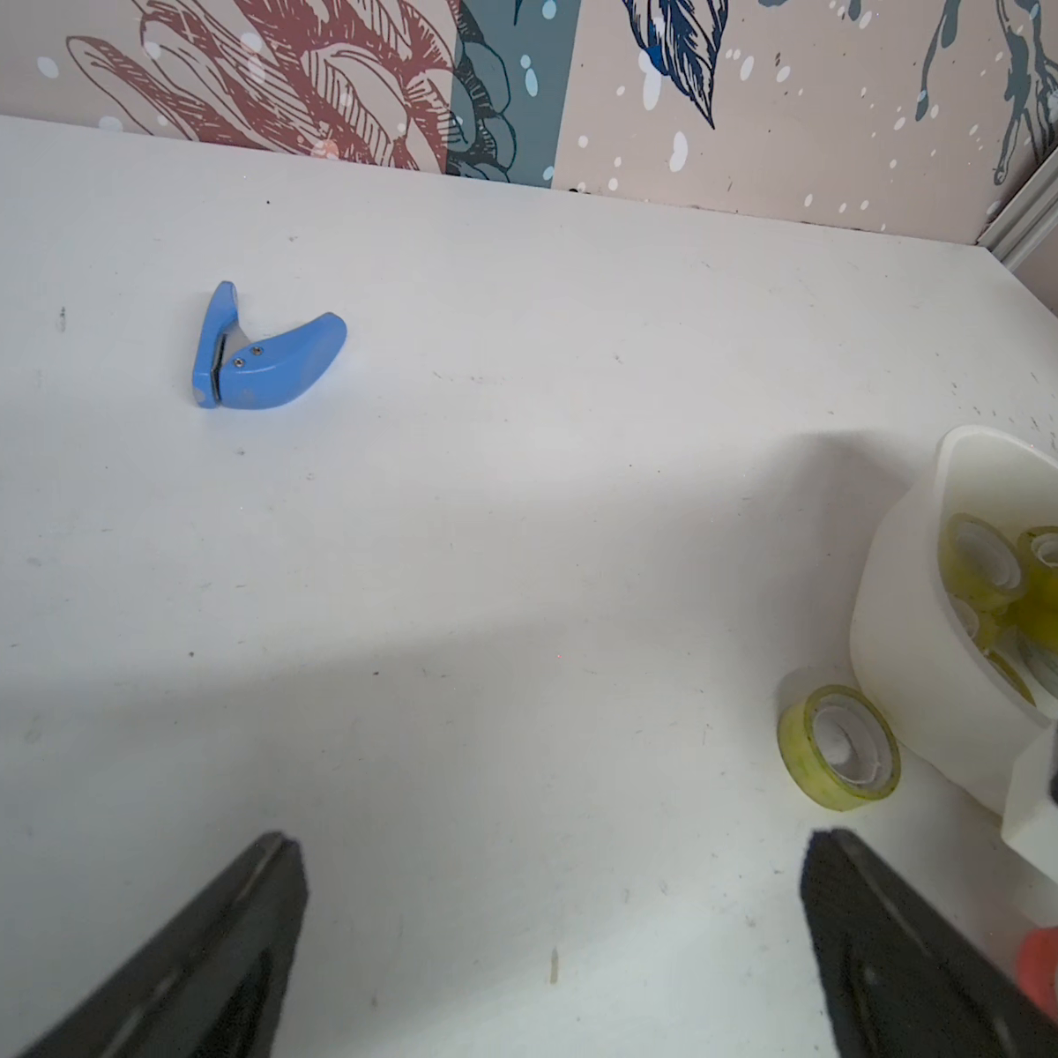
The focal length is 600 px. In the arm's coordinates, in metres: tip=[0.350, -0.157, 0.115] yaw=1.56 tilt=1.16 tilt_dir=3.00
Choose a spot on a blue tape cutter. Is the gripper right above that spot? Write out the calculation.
Blue tape cutter: at (248, 372)
Spot straight below the gripper: (452, 930)
Offset right in the image ≈ -0.105 m
Offset up in the image ≈ 0.171 m
Image right, in the arm's axes = (cos(yaw), sin(yaw)) = (cos(1.56), sin(1.56)) = (0.011, 1.000)
Image up, in the arm's axes = (-sin(yaw), cos(yaw)) = (-1.000, 0.011)
Move = offset right × image right + offset up × image up = -0.105 × (0.011, 1.000) + 0.171 × (-1.000, 0.011) = (-0.172, -0.103) m
New position = tip + move = (0.350, -0.157) + (-0.172, -0.103) = (0.178, -0.260) m
Length of the move = √((-0.172)² + (-0.103)²) = 0.200 m
Lined up (within 0.02 m)? 0.200 ≥ 0.02, so no
